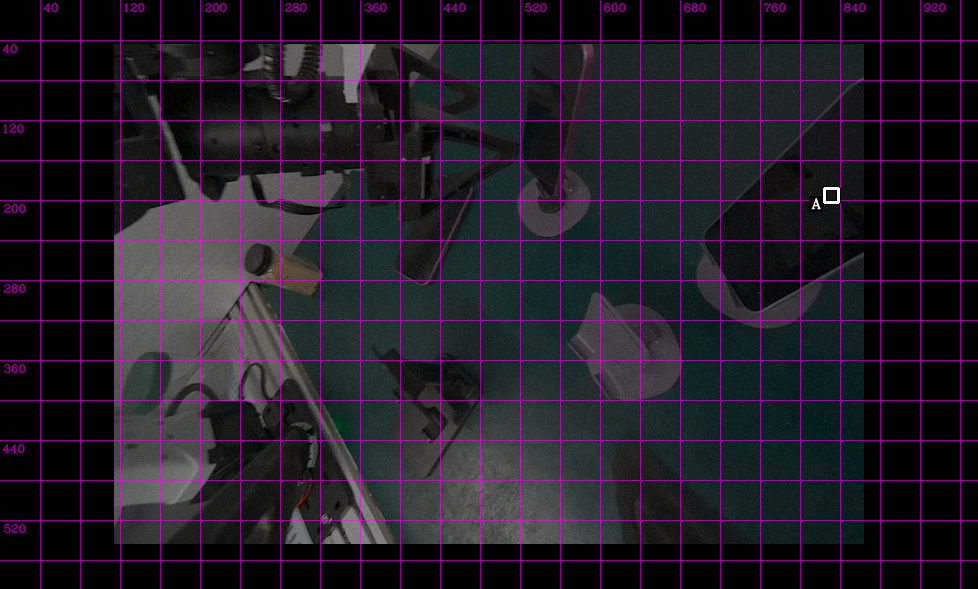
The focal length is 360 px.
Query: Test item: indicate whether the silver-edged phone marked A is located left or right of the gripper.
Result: Right
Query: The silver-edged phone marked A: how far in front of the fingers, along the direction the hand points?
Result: Around 14.0 centimetres
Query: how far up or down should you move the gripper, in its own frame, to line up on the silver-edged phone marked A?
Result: Up: 2.4 centimetres
